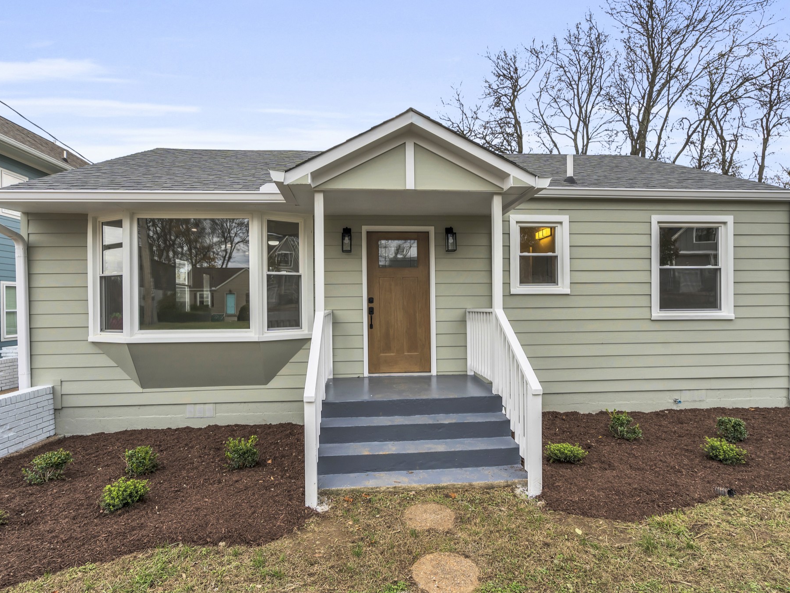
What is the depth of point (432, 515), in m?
3.15
